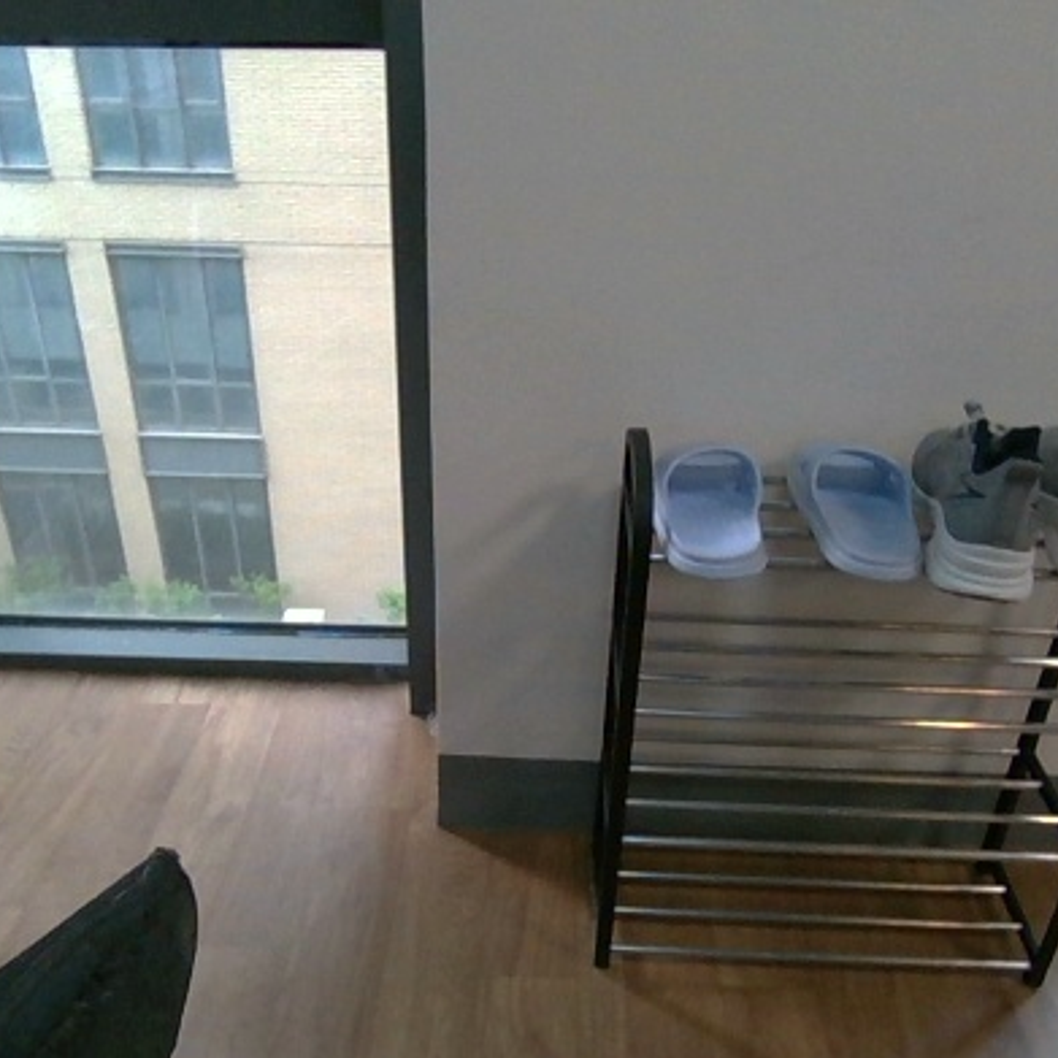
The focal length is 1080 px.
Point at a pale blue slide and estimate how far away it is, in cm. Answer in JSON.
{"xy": [848, 488], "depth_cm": 98.0}
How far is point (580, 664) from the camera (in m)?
1.180
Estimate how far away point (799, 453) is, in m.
1.037
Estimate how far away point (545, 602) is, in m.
1.141
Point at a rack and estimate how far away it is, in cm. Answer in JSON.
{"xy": [915, 769], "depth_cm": 125.8}
